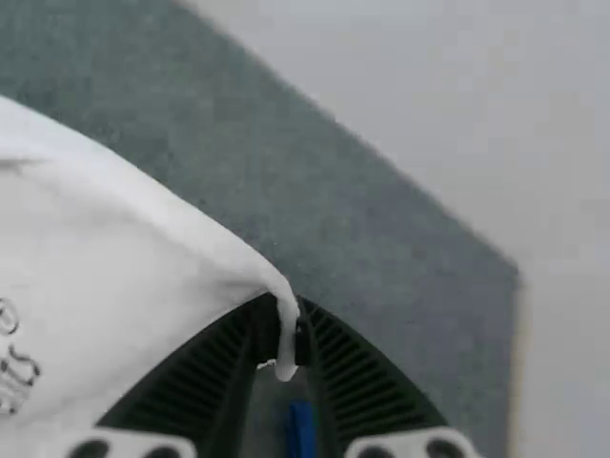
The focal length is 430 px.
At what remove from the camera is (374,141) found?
1.832ft

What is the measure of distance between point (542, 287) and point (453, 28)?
38.9cm

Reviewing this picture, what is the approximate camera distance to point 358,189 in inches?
20.58

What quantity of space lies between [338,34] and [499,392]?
1.533 ft

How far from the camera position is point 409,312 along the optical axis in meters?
0.500

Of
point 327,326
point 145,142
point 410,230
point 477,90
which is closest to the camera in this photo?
point 327,326

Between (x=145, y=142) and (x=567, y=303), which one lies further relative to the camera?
(x=567, y=303)

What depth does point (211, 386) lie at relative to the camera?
91 millimetres

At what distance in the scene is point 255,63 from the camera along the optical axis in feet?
1.648

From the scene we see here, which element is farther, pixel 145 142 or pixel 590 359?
pixel 590 359

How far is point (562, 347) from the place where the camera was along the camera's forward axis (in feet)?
1.806

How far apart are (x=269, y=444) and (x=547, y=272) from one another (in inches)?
18.39

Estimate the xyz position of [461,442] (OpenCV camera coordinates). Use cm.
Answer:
(2.5, 3.7, 7.4)

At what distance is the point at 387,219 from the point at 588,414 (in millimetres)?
318

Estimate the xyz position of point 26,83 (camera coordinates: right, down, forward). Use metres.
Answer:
(-0.234, -0.119, 0.349)

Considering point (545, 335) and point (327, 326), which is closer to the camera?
point (327, 326)

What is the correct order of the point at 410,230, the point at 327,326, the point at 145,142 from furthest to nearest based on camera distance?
the point at 410,230, the point at 145,142, the point at 327,326

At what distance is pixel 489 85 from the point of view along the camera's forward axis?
44.8cm

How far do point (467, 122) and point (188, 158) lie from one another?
12.33 inches

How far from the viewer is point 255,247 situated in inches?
16.34

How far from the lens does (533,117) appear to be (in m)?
0.459

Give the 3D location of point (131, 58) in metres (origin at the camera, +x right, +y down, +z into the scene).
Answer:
(-0.175, -0.163, 0.412)

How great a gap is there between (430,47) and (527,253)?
0.356 metres
